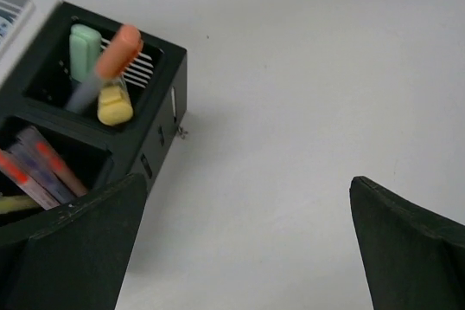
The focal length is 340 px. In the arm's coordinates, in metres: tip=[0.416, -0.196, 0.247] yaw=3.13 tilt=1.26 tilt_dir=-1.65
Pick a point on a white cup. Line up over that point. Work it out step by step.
White cup: at (3, 12)
Where the gripper would land: (207, 234)
Offset right in the picture ≈ -0.191 m
Offset up in the picture ≈ 0.166 m
Picture right, in the arm's axes = (cos(yaw), sin(yaw)) = (cos(3.13), sin(3.13)) = (-1.000, 0.012)
Picture up, in the arm's axes = (-sin(yaw), cos(yaw)) = (-0.012, -1.000)
Move = offset right * picture right + offset up * picture up = -0.191 * (-1.000, 0.012) + 0.166 * (-0.012, -1.000) = (0.189, -0.168) m
Goal = tip + move = (0.416, -0.196) + (0.189, -0.168) = (0.605, -0.364) m
Distance to move = sqrt(0.189^2 + (-0.168)^2) = 0.253 m
Lined up to begin with (within 0.02 m)? 0.253 >= 0.02, so no
